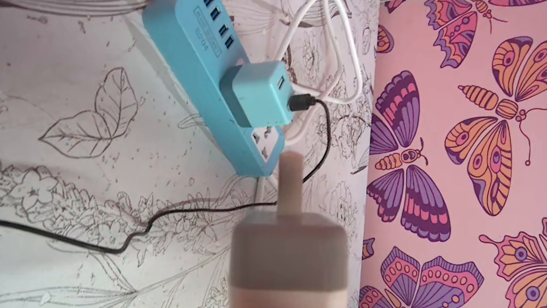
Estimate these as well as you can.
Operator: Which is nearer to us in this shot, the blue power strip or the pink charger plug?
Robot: The pink charger plug
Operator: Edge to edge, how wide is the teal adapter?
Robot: Approximately 4.2 cm
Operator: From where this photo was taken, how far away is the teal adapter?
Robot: Approximately 24.7 cm
